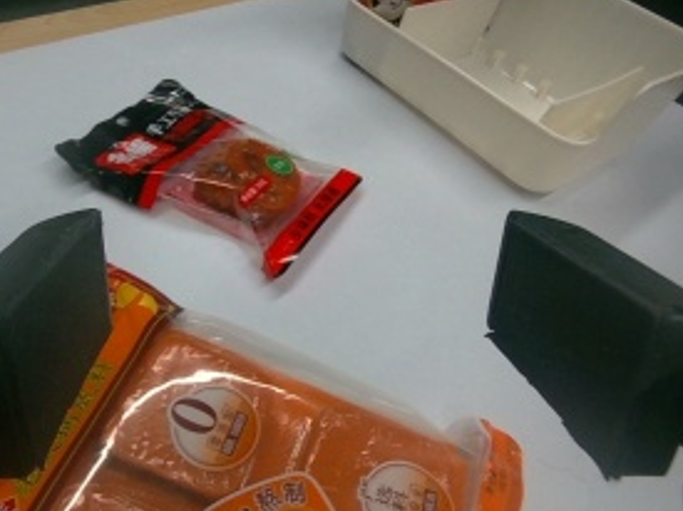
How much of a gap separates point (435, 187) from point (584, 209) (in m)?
0.11

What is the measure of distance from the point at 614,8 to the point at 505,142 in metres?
0.15

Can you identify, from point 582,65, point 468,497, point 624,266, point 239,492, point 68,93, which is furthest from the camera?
point 582,65

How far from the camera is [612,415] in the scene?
0.09 meters

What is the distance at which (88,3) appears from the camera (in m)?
1.66

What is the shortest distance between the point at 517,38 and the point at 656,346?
464 millimetres

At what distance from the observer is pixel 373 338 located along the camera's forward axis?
0.28 metres

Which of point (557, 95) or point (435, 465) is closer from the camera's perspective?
point (435, 465)

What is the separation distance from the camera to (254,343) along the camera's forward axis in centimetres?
25.6

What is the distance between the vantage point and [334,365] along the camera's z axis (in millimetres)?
263

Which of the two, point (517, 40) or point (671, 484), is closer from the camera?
point (671, 484)

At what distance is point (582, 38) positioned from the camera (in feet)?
1.48

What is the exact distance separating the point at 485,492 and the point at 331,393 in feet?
0.24

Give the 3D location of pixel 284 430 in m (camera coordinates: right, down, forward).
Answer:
(-0.024, 0.071, 0.216)

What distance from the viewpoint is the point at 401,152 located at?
0.40 metres

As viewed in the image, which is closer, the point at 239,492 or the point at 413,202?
the point at 239,492

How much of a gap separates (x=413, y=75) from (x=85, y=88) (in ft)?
0.77

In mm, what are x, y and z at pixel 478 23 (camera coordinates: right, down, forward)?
(114, -199, 484)

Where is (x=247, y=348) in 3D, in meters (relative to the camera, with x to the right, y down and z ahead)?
(-0.045, 0.044, 0.248)

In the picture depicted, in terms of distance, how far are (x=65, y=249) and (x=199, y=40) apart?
1.303 feet

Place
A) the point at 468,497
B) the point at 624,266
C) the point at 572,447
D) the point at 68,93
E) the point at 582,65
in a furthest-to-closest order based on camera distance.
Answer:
1. the point at 582,65
2. the point at 68,93
3. the point at 572,447
4. the point at 468,497
5. the point at 624,266

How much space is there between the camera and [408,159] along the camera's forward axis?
392mm

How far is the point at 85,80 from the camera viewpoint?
361 mm
